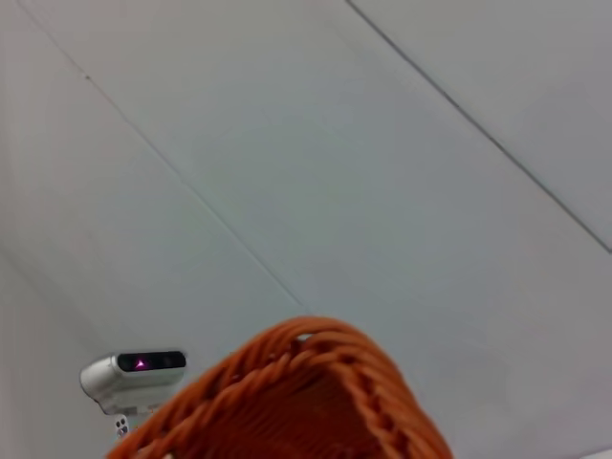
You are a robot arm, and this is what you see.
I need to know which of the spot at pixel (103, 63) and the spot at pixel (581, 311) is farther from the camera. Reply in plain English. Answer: It would be the spot at pixel (103, 63).
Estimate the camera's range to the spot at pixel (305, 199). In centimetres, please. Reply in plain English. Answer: Roughly 65.2 centimeters.
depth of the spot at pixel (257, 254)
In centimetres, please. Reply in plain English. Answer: Depth: 72.5 centimeters.
